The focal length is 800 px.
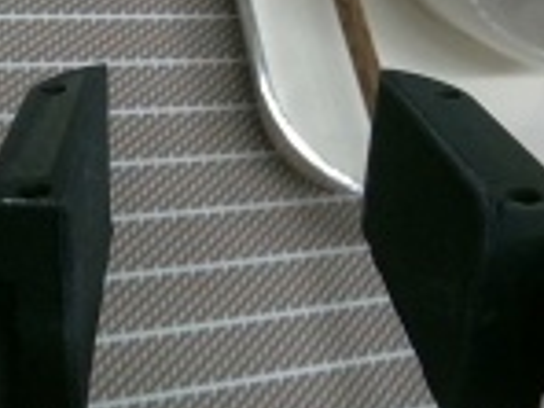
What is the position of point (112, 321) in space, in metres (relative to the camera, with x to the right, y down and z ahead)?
(-0.034, 0.025, 0.169)

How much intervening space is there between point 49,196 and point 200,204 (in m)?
0.11

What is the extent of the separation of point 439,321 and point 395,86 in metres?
0.03

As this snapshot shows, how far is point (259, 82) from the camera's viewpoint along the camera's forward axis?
0.616 ft

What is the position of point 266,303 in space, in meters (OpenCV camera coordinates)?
(-0.002, 0.022, 0.185)

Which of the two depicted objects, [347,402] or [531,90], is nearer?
[347,402]

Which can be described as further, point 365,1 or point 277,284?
point 365,1

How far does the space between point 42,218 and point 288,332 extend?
0.385 feet

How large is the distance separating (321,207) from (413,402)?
0.159ft

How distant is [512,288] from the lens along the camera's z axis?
82 millimetres

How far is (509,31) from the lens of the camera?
0.19 m

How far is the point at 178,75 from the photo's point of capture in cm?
19.3

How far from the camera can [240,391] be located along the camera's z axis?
0.580 feet

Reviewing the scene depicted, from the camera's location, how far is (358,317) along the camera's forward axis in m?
0.19

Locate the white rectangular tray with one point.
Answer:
(273,20)

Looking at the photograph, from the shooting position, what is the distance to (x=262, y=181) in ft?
0.64

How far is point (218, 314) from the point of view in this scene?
180mm
